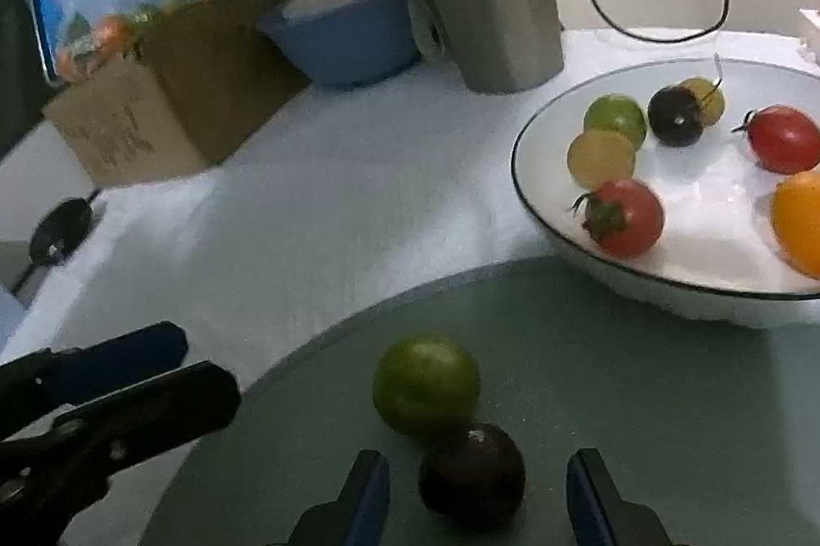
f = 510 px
grey round mat pixel: (771, 450)
the small dark purple round tomato near (471, 475) observed depth: 11.9 centimetres
green tomato position in the image: (426, 386)
